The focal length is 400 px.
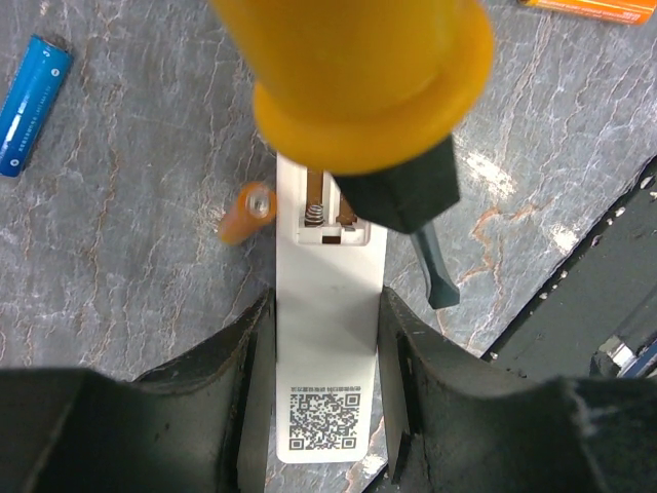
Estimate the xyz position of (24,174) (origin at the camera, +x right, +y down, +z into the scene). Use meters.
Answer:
(-0.102, -0.024, 0.131)

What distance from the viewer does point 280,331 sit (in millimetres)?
134

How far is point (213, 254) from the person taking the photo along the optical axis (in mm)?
145

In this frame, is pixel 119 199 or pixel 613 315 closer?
pixel 119 199

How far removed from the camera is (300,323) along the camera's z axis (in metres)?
0.13

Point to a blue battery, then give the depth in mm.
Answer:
[32, 90], 117 mm

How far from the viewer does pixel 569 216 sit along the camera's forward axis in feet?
0.52

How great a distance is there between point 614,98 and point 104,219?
7.38 inches

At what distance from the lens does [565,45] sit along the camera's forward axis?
0.455ft

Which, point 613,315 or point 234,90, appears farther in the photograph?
point 613,315

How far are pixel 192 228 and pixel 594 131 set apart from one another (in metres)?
0.15

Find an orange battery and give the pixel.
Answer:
(246,212)

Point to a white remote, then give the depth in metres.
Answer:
(329, 370), 0.140 metres

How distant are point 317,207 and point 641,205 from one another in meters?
0.13

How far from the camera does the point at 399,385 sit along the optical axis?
9.2 centimetres

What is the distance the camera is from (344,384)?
0.464ft

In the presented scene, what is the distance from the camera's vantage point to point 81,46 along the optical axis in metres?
0.12

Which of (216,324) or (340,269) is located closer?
(340,269)

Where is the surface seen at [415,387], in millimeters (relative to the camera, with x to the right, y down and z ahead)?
(15, 27, 77)

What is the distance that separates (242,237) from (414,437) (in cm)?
8.9
